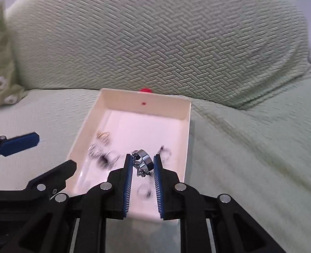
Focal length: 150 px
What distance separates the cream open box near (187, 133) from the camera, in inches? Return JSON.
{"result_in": 8.5}
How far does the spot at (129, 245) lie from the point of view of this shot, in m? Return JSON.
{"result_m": 0.152}
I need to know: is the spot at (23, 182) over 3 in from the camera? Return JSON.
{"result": true}
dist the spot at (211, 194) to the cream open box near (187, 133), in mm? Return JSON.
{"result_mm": 98}
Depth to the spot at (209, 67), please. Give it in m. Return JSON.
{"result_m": 0.263}
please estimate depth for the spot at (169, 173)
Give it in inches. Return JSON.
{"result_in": 3.8}
